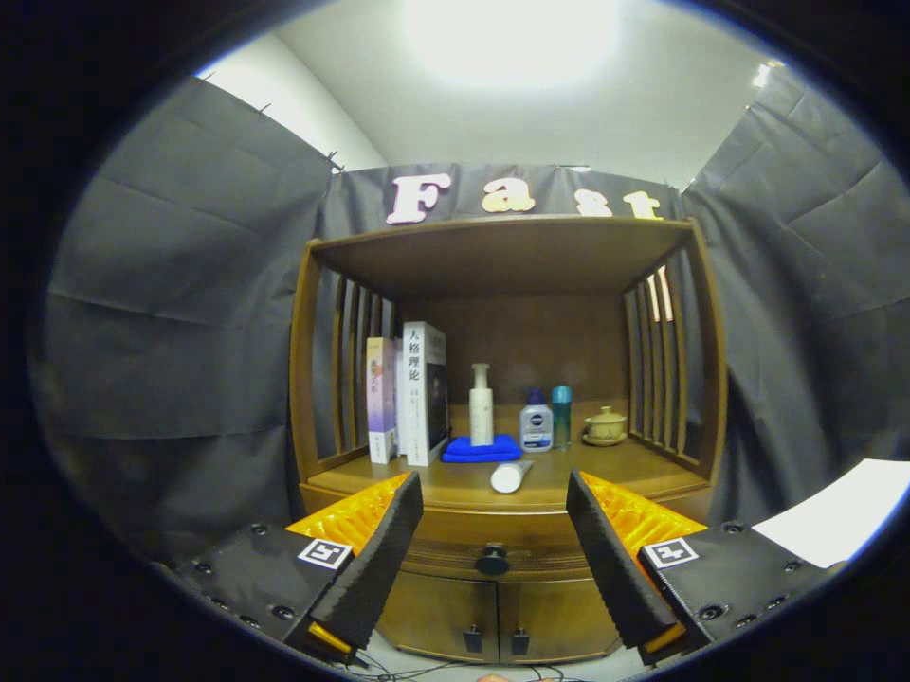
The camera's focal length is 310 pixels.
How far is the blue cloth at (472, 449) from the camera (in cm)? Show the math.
Physical size ≈ 12.7 cm
Edge pixels: (444, 451), (519, 446)
Apparent size = √((519 - 444)² + (451 - 446)²) = 75 px
Depth = focal length × physical size / apparent size = 310 × 12.7 / 75 = 52.5 cm
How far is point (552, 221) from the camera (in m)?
0.346
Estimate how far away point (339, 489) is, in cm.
33.4
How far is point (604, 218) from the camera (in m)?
0.346
